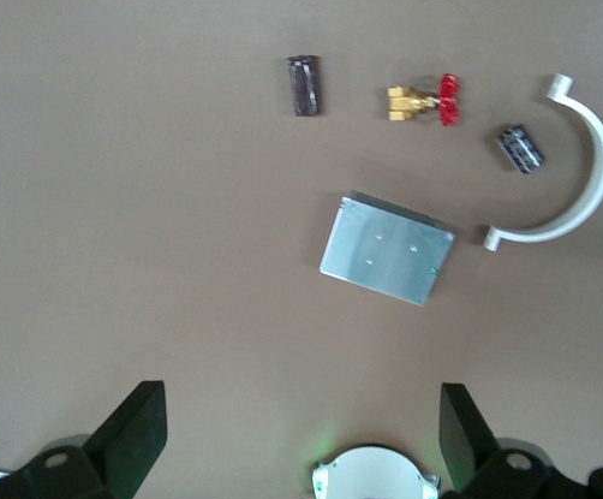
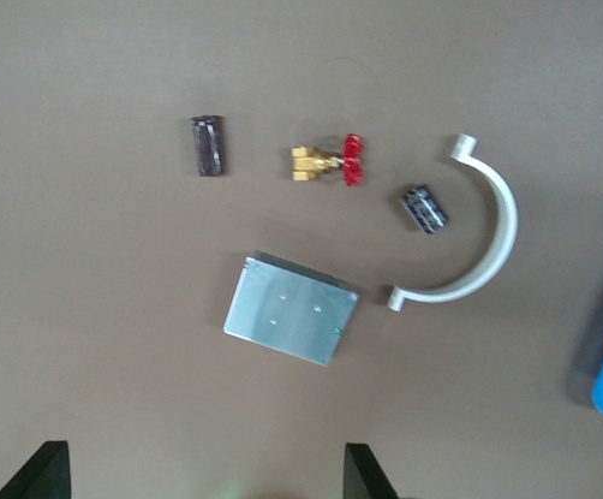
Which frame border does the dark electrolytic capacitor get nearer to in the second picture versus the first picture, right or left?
Left.
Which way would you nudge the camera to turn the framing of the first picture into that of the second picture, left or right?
Right.
